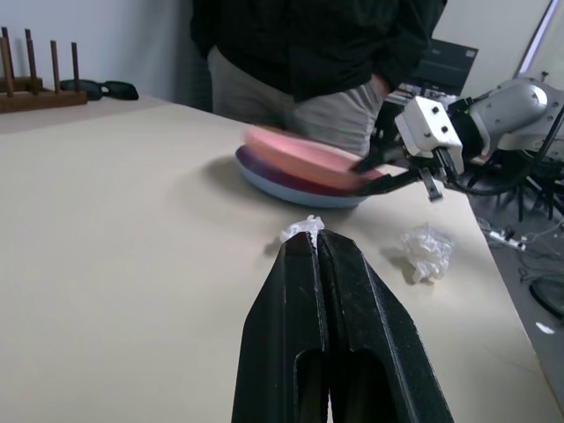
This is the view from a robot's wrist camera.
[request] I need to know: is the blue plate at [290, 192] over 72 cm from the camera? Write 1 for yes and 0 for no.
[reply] 0
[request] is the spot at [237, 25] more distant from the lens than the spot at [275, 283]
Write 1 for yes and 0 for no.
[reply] 1
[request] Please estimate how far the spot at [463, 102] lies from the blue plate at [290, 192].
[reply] approximately 19.9 cm
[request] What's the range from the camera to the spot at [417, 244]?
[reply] approximately 32.0 cm
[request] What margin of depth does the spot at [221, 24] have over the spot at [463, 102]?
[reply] approximately 45.2 cm
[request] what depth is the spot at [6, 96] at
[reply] approximately 50.3 cm
